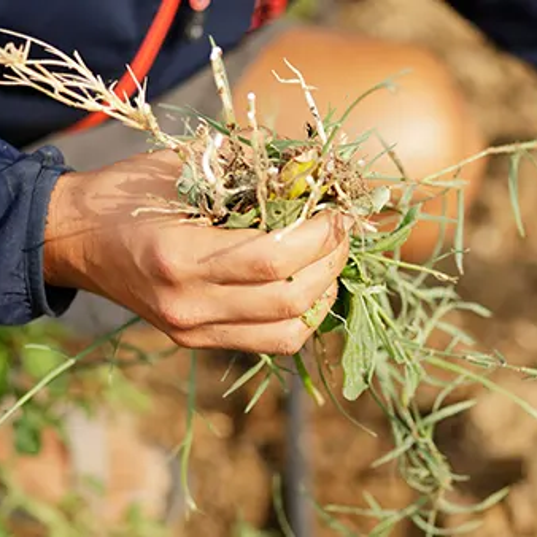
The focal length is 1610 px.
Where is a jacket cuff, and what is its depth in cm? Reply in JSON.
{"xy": [37, 239], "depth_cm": 79.2}
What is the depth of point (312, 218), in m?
0.72
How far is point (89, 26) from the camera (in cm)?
96.3
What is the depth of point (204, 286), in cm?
73.2
